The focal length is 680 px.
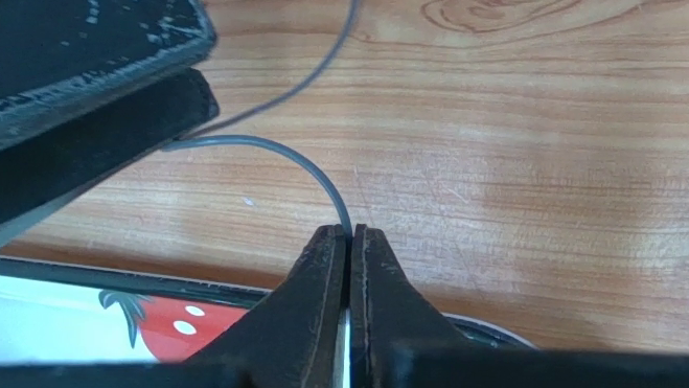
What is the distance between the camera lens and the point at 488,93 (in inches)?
7.65

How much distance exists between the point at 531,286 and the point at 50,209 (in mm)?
129

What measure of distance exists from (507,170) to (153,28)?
11.1 centimetres

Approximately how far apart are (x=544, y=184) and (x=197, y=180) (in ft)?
0.393

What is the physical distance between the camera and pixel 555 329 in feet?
0.628

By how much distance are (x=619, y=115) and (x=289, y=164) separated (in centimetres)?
10.3

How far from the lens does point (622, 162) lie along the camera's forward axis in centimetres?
18.1

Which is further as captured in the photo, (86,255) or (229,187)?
(86,255)

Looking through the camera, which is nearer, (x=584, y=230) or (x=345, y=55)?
(x=584, y=230)

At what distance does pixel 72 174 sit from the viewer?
0.154m

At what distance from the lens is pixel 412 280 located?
0.208 meters

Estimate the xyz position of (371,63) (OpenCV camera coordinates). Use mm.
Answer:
(9, -41, 209)

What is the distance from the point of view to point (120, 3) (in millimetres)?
121

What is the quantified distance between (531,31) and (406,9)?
1.52 inches

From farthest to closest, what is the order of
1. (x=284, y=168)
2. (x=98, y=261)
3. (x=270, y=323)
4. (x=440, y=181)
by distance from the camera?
1. (x=98, y=261)
2. (x=284, y=168)
3. (x=440, y=181)
4. (x=270, y=323)

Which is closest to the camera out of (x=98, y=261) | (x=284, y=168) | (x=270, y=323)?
(x=270, y=323)

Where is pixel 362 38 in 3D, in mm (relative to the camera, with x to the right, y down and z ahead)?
(6, -49, 210)

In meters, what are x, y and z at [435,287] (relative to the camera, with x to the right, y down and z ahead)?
(0.028, 0.028, 0.206)

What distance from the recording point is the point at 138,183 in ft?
0.826

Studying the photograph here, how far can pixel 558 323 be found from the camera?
191mm

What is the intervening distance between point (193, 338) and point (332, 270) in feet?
0.471

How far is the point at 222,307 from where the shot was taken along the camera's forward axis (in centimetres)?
22.2

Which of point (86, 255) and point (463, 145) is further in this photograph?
point (86, 255)
